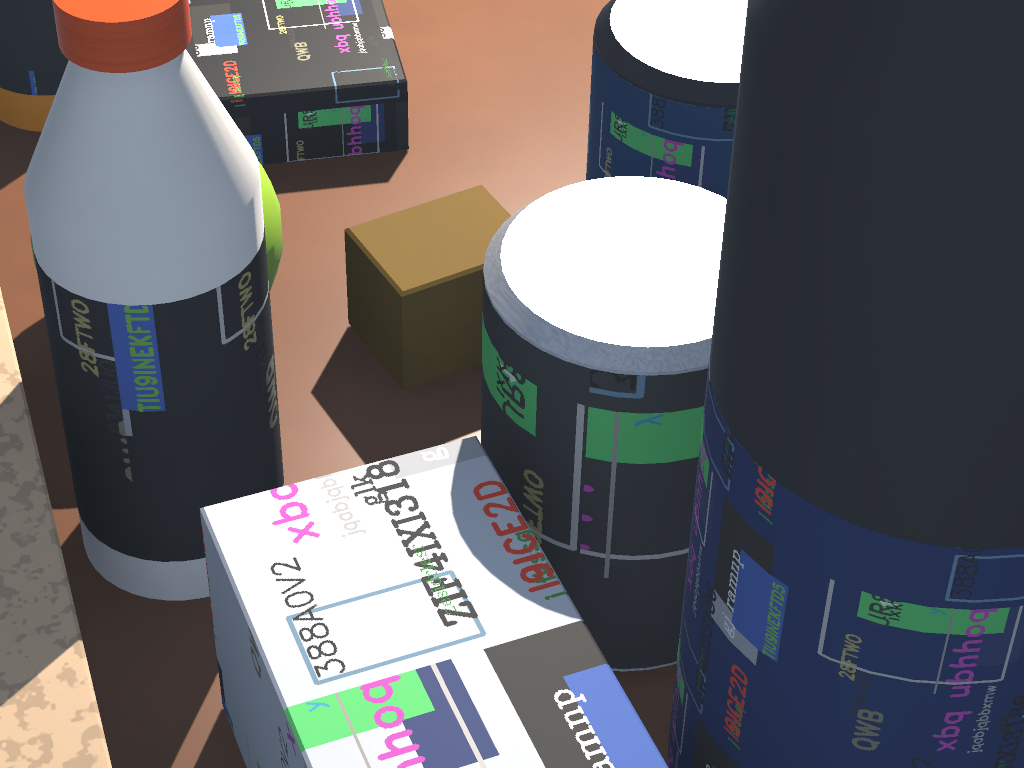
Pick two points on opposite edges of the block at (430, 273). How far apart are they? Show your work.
Actual size: about 5.1 cm
Opposite edges: (409, 208), (462, 369)
Size in pixels = sqrt((462 - 409)^2 + (369 - 208)^2) = 169 px
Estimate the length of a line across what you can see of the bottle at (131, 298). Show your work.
Actual size: about 5.4 cm
Opposite edges: (43, 306), (268, 287)
Size in pixels = sqrt((268 - 43)^2 + (306 - 287)^2) = 226 px
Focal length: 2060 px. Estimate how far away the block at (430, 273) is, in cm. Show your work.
Distance from the camera = focal length * actual size / size in pixels = 2060 * 5.1 / 169 = 62.2 cm
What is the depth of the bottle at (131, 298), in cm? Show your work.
Distance from the camera = focal length * actual size / size in pixels = 2060 * 5.4 / 226 = 49.2 cm
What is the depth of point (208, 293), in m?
0.489
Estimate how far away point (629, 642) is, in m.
0.523
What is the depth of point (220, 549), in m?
0.467
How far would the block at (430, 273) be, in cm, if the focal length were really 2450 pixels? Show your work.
Distance from the camera = focal length * actual size / size in pixels = 2450 * 5.1 / 169 = 73.9 cm
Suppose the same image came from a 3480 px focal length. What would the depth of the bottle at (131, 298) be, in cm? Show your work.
Distance from the camera = focal length * actual size / size in pixels = 3480 * 5.4 / 226 = 83.2 cm
